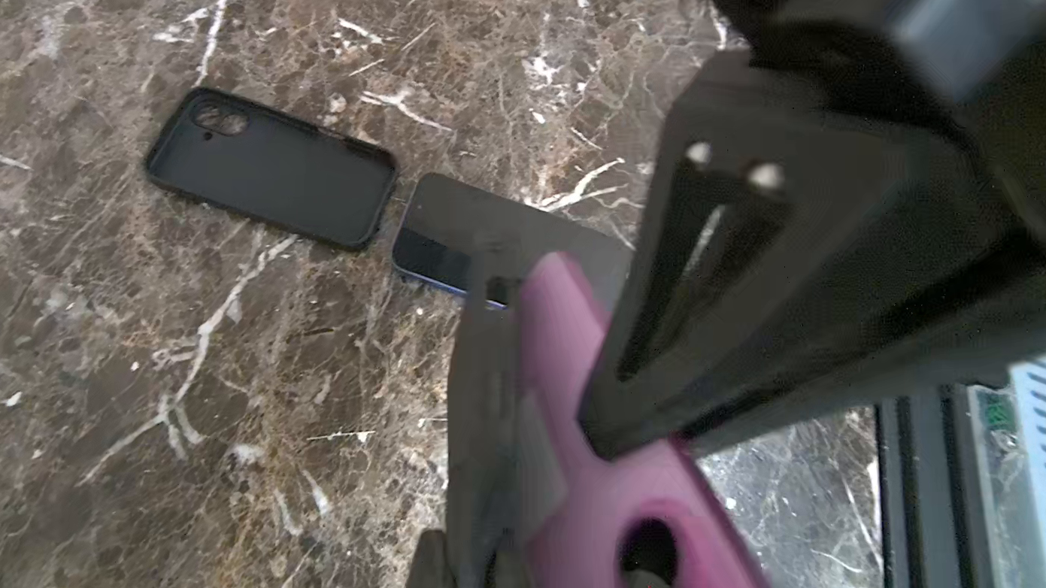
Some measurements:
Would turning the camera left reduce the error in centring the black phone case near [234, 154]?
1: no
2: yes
2
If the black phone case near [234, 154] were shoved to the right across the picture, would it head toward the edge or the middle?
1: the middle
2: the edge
1
